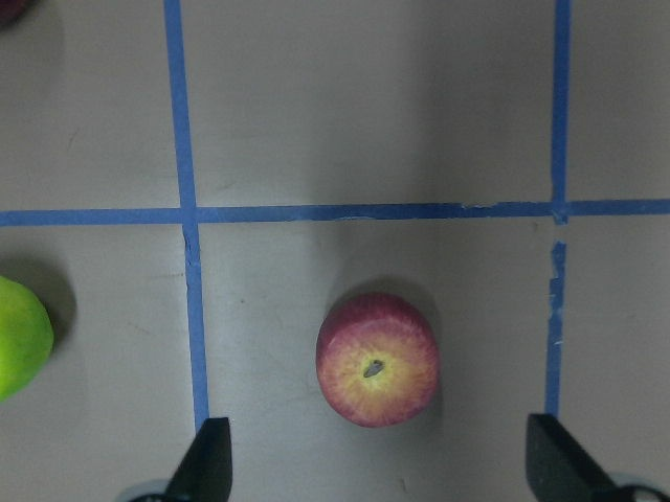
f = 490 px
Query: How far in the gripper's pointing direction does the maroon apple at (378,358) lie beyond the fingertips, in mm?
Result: 91 mm
